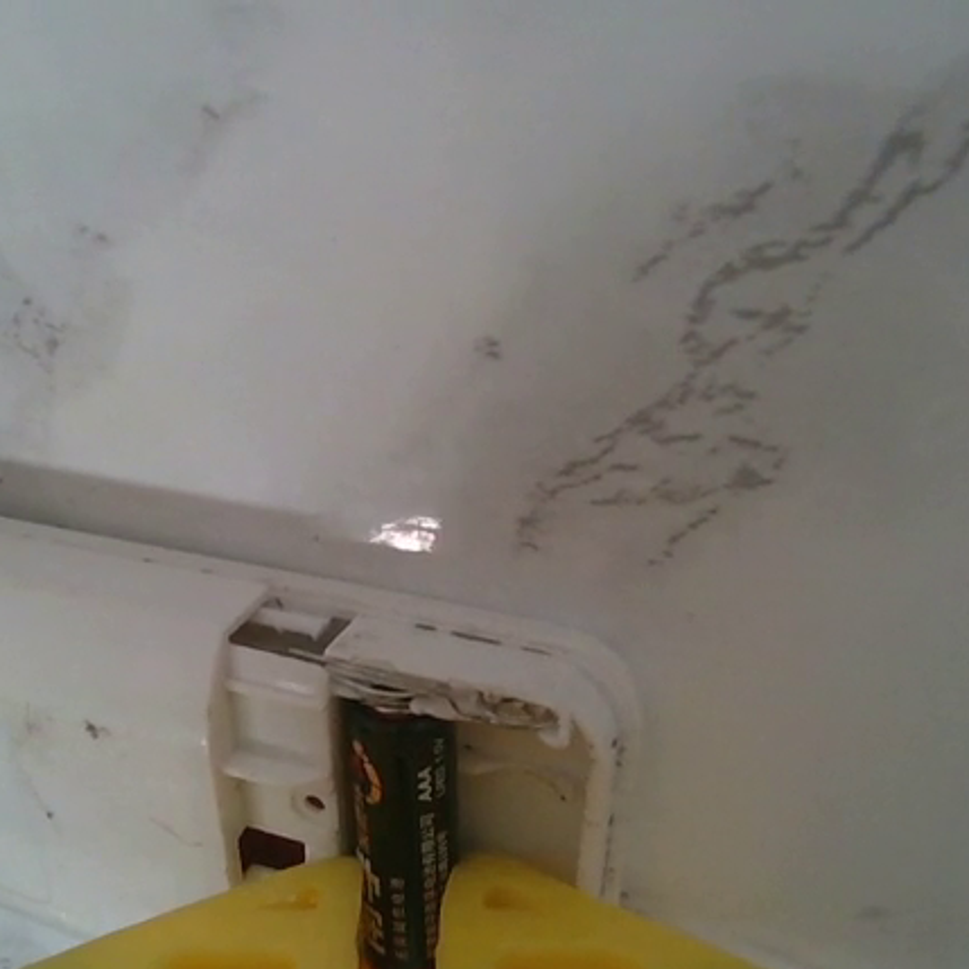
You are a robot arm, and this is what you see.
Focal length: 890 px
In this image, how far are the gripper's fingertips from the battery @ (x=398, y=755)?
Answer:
I estimate 24 mm.
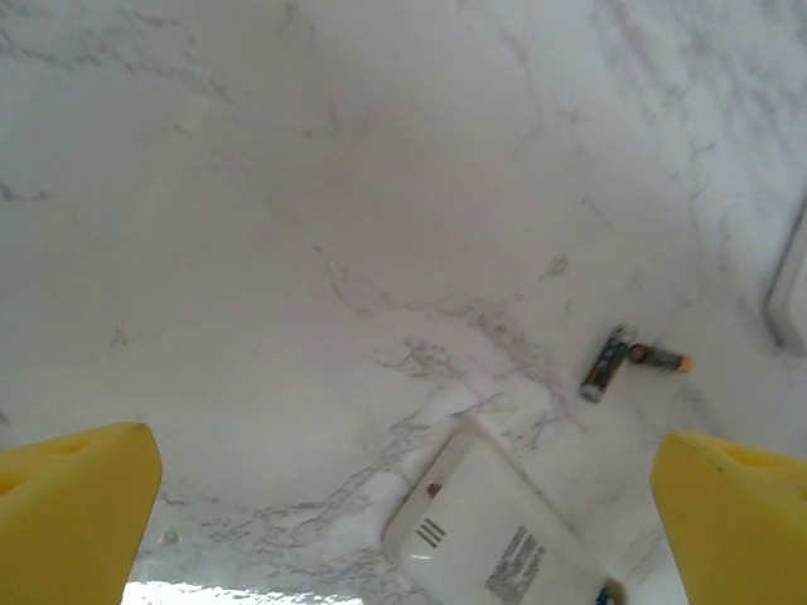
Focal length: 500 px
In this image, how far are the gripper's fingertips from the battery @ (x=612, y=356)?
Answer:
I estimate 167 mm.
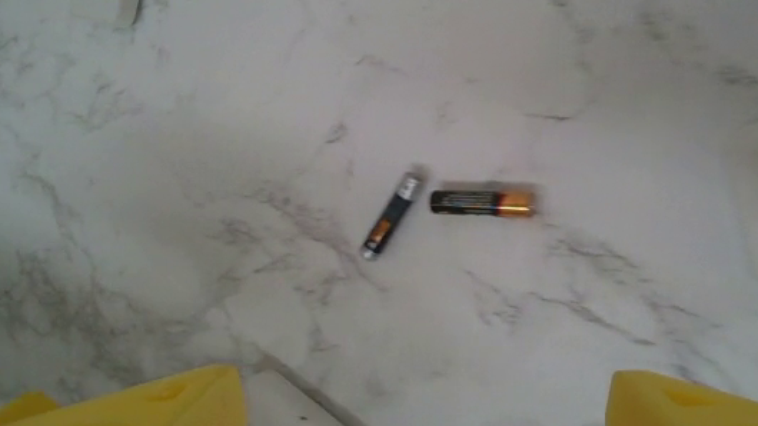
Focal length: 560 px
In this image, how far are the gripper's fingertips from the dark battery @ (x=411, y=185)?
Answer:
I estimate 153 mm.
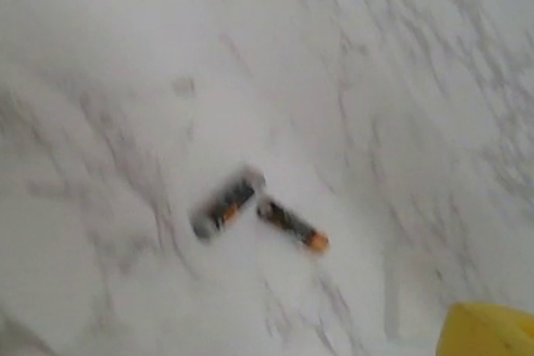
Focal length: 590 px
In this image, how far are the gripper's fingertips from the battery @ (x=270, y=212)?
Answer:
I estimate 169 mm.
